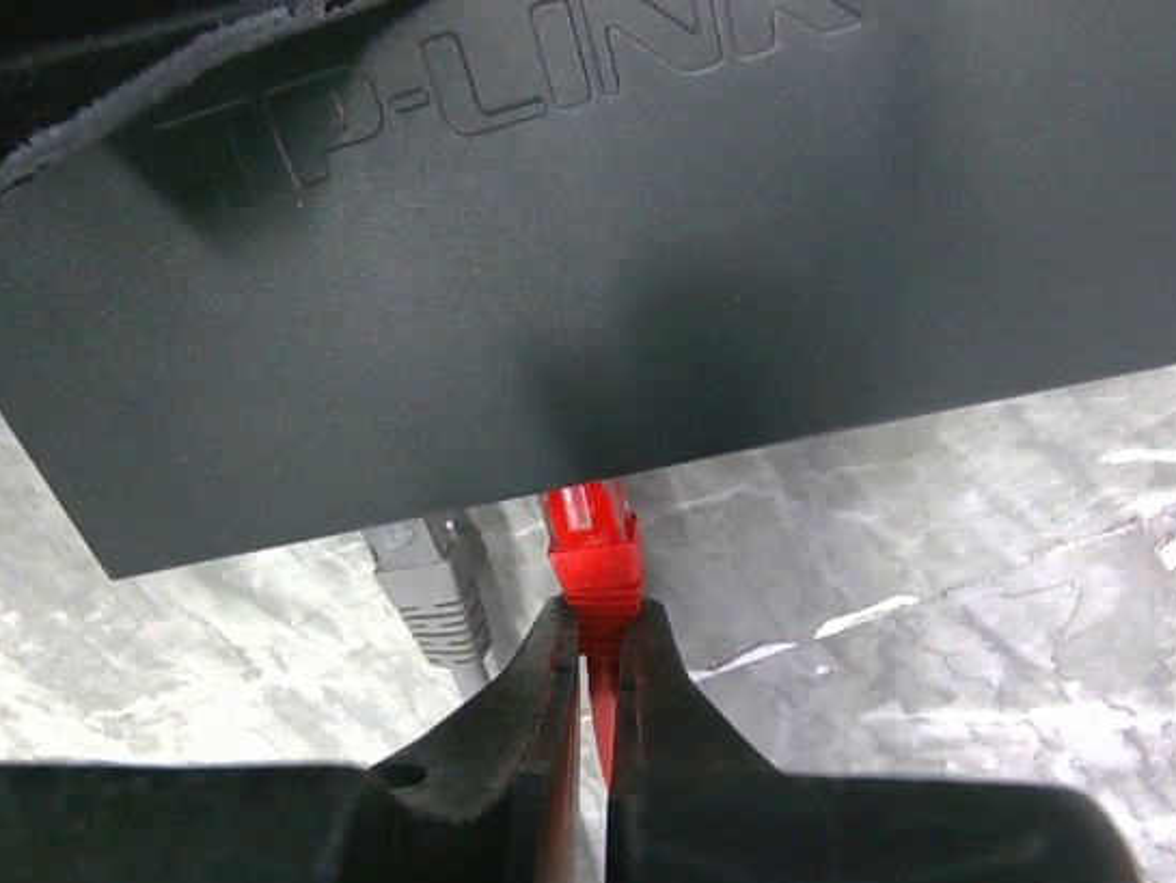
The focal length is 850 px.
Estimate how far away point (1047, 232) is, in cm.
9.2
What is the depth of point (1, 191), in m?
0.066
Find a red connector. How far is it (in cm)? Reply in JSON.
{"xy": [592, 527], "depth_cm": 12.8}
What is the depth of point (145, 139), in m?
0.095
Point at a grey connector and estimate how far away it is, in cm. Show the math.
Position in the image: (426, 571)
Edge pixels: (403, 616), (480, 595)
Size in the image = sqrt((480 - 403)**2 + (616 - 595)**2) = 80 px
Actual size ~ 1.3 cm
Distance from the camera = focal length * actual size / size in the image = 850 * 1.3 / 80 = 13.8 cm
